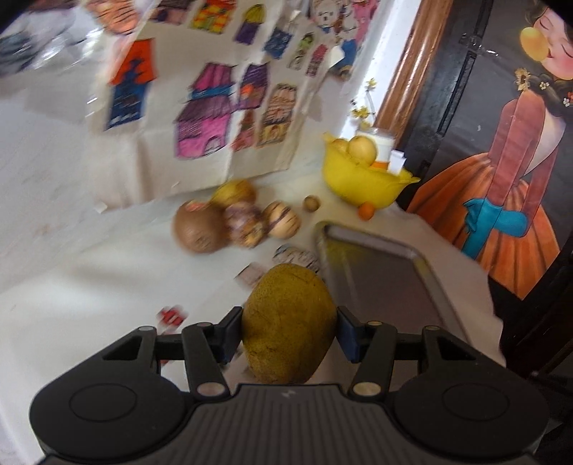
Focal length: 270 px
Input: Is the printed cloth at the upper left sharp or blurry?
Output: Somewhat blurry, with smeared color edges
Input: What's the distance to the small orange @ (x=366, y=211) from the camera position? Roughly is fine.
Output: 0.48 meters
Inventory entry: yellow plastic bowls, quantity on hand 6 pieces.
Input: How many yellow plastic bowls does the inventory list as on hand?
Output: The inventory lists 6 pieces on hand.
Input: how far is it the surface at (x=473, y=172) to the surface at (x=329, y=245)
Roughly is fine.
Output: 0.64 meters
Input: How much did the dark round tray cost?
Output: I can't tell the price of the tray from the photo.
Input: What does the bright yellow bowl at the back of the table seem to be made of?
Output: It looks like it is made of plastic.
